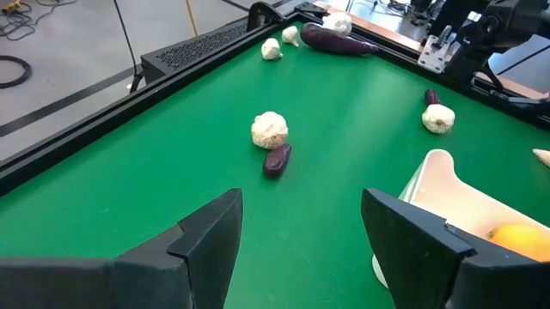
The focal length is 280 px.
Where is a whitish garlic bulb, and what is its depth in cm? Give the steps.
Position in the image: (270, 130)
Edges: (251, 130), (287, 130)
Apparent span = 287 − 251 = 36 px
True span ≈ 4.4 cm
Depth = focal length × true span ÷ apparent span = 280 × 4.4 ÷ 36 = 34.2 cm
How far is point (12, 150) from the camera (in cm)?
124.9
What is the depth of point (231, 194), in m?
0.098
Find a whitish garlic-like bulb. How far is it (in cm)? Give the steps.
Position in the image: (438, 116)
Edges: (426, 110), (450, 127)
Apparent span = √((450 − 426)² + (127 − 110)²) = 29 px
True span ≈ 4.5 cm
Depth = focal length × true span ÷ apparent span = 280 × 4.5 ÷ 29 = 43.4 cm
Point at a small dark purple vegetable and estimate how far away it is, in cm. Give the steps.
Position in the image: (323, 39)
Edges: (300, 31), (364, 54)
Apparent span = √((364 − 300)² + (54 − 31)²) = 68 px
True span ≈ 14.1 cm
Depth = focal length × true span ÷ apparent span = 280 × 14.1 ÷ 68 = 58.1 cm
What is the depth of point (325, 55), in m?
0.554
